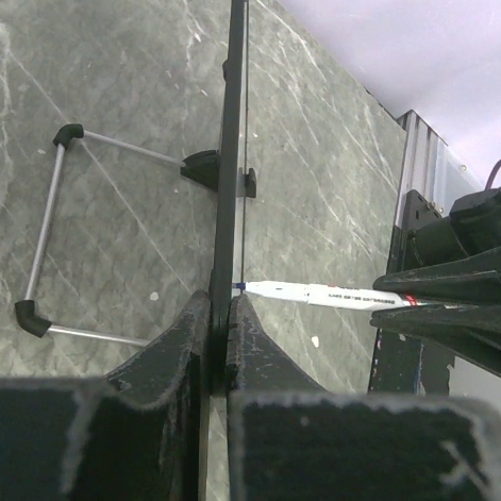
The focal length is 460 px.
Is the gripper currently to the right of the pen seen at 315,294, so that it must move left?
No.

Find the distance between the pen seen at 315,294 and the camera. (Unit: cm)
20.8

